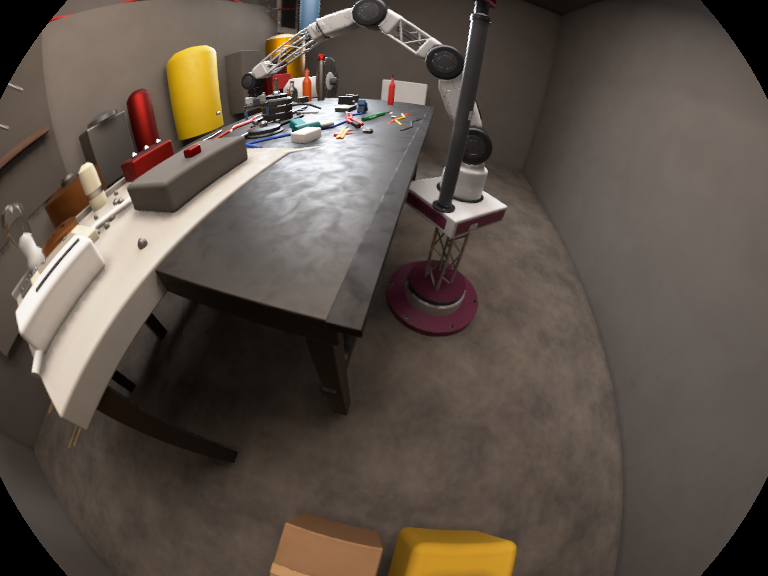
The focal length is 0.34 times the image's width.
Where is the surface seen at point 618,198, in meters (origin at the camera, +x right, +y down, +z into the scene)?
(1.788, -0.682, 1.303)

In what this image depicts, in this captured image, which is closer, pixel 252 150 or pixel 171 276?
pixel 171 276

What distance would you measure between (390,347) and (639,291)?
64.06 inches

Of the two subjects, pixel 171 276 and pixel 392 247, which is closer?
pixel 171 276

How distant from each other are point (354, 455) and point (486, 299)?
1190mm

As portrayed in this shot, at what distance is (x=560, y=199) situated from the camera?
2.248m

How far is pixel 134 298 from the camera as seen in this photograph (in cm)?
34.7

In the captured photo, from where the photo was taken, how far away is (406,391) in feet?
3.723

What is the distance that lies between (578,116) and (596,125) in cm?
42.5

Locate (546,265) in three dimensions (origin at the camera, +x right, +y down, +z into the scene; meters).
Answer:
(1.370, -0.190, 1.874)

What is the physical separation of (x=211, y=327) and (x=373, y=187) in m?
1.246

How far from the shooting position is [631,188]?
44.96 inches

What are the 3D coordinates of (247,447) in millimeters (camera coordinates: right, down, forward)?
(-597, 698, 868)

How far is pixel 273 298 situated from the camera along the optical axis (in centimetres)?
37.8

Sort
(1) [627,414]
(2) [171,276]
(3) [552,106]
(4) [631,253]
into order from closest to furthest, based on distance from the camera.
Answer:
1. (2) [171,276]
2. (1) [627,414]
3. (4) [631,253]
4. (3) [552,106]

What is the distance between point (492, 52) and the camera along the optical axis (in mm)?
2271

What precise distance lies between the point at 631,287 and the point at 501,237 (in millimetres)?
1187

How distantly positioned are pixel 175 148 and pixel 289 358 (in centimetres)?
214.0

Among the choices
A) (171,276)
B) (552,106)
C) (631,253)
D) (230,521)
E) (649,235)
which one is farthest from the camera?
(552,106)

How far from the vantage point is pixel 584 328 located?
1445mm

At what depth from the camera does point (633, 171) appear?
43.15 inches

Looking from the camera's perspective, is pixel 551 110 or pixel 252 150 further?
pixel 551 110

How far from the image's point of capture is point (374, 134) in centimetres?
105.4
